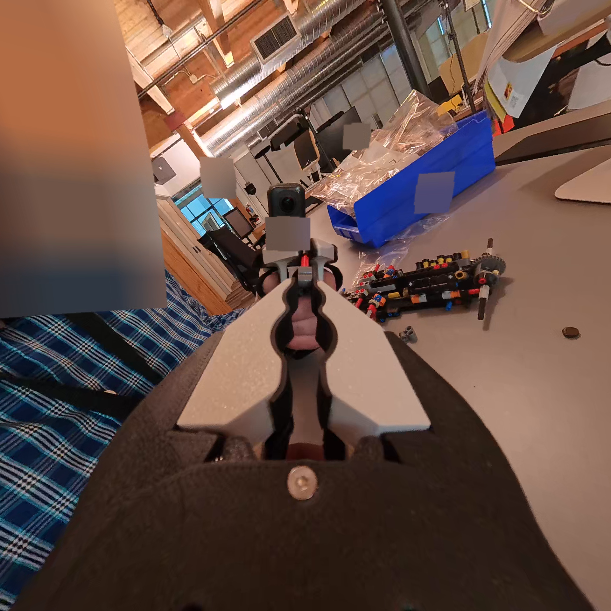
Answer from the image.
How far would I have to move to get from the spot at x=513, y=281 to the spot at x=104, y=424 in a straight line in m? A rough figure will do.
0.4 metres
how far away is the spot at x=306, y=6 from the spot at x=249, y=301
Use m. A rough figure will do.
4.3 metres
how far away is the spot at x=164, y=45 from the spot at x=24, y=507
Use m. A rough figure will do.
5.2 metres
does the spot at x=104, y=424 sit closer to the lens than the spot at x=249, y=301 does
Answer yes or no.
yes
What's the depth of the spot at x=164, y=45 in this frame in m? A rough figure will do.
3.4 metres
What depth would a depth sensor at the camera report for the spot at x=306, y=6 in m? A rough figure will do.
3.6 metres
The spot at x=307, y=193 vs the spot at x=513, y=281: is the first one nearer the camera? Answer yes or no.
no
